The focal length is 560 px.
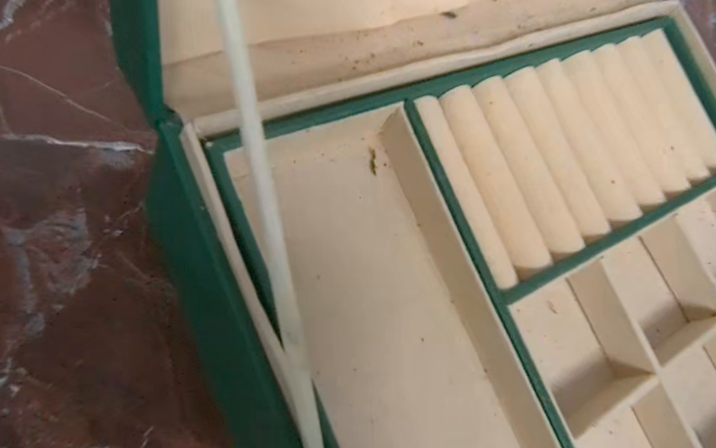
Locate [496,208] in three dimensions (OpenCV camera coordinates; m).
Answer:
(0.044, -0.005, 0.181)

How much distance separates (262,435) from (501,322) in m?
0.074

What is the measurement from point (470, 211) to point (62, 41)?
152 millimetres

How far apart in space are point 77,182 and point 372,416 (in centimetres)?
11.9

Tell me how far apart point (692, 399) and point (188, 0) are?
8.27 inches

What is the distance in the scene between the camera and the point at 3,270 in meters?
0.166

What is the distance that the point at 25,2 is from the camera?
19.4 cm

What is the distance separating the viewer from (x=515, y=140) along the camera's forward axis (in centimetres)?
19.4

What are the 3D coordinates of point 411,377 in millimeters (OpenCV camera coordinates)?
(15, 42, 166)

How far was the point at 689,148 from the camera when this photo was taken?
0.765 feet

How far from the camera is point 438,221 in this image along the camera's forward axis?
0.174 metres

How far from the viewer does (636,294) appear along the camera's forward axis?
21.3cm

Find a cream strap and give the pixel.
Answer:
(249, 93)

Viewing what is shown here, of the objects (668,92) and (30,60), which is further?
(668,92)

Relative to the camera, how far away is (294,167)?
0.549 ft

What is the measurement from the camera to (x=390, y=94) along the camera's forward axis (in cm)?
17.5

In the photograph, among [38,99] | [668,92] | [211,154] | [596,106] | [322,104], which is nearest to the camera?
[211,154]

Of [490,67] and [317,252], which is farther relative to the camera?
[490,67]
